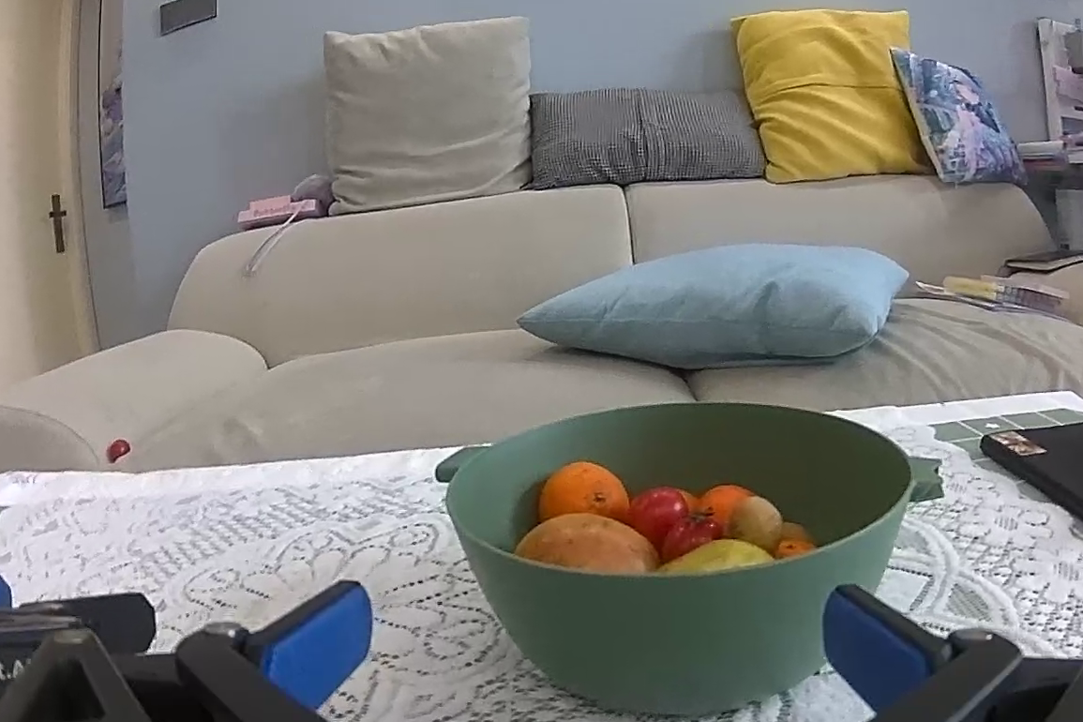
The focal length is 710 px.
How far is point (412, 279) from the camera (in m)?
1.32
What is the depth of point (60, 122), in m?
2.18
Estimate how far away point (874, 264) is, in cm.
90.3
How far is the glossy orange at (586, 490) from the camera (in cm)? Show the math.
Actual size ≈ 4.3 cm
Edges: (540, 493), (625, 489)
Size in the image = √((625 - 540)² + (493 - 489)²) = 85 px
Depth = focal length × actual size / size in the image = 710 × 4.3 / 85 = 35.9 cm
